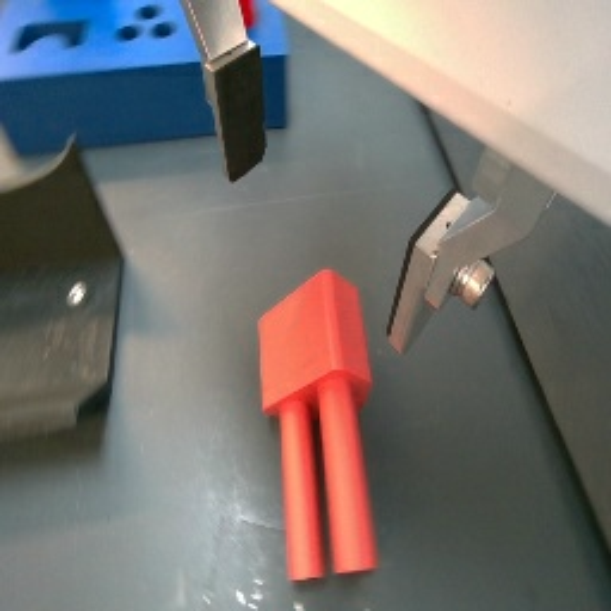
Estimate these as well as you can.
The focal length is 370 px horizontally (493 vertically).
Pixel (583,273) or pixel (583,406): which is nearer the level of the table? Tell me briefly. Pixel (583,406) is lower.
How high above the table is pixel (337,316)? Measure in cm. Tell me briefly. It's 5.4 cm up.
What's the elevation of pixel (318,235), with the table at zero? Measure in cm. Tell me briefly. Its height is 0.0 cm.
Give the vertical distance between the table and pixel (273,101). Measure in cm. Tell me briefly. Its height is 2.0 cm.
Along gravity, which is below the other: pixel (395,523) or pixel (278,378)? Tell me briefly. Pixel (395,523) is lower.
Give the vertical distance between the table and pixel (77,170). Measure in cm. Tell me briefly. Its height is 6.2 cm.
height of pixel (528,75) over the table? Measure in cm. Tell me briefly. It's 16.8 cm up.
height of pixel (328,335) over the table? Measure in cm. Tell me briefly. Its height is 5.4 cm.
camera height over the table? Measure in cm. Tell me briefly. It's 20.3 cm up.
